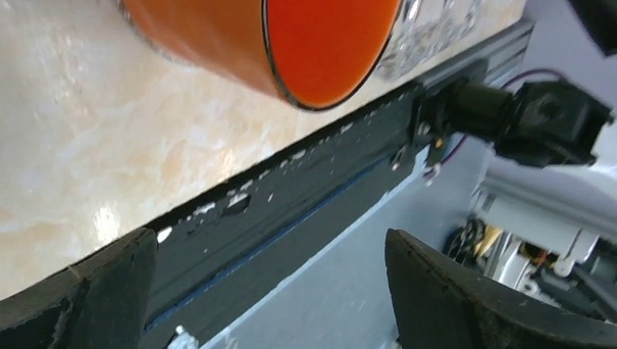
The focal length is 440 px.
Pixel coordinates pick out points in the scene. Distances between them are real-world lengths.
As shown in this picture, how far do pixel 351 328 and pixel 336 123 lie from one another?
32.1 cm

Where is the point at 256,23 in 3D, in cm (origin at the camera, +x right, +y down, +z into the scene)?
(-1.5, -4.3, 12.6)

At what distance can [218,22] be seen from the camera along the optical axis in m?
0.135

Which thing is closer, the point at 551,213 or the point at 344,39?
the point at 344,39

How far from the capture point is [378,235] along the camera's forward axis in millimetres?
531

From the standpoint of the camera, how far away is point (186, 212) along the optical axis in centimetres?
25.9

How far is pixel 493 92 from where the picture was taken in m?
0.502

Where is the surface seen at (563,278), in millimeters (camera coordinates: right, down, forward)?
(714, 292, 1295)

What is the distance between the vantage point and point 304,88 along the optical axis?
0.544ft

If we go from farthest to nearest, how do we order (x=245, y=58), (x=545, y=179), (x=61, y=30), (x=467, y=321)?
(x=545, y=179) → (x=61, y=30) → (x=245, y=58) → (x=467, y=321)

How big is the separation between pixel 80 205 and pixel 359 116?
25.3cm

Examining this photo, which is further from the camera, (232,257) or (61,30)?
(232,257)

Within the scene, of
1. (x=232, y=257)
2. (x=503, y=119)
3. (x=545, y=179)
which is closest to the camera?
(x=232, y=257)

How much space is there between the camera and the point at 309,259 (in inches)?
16.05

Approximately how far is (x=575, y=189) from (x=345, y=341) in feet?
1.619

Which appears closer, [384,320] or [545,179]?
[384,320]

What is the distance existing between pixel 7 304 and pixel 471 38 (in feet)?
1.853

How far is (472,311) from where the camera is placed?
8.7 cm

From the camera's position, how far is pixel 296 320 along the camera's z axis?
0.434 m

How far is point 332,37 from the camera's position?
0.614 feet

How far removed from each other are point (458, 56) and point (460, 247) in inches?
17.41

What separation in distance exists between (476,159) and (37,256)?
0.708 metres

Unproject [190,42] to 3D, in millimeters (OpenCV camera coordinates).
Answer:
(-43, -47, 155)
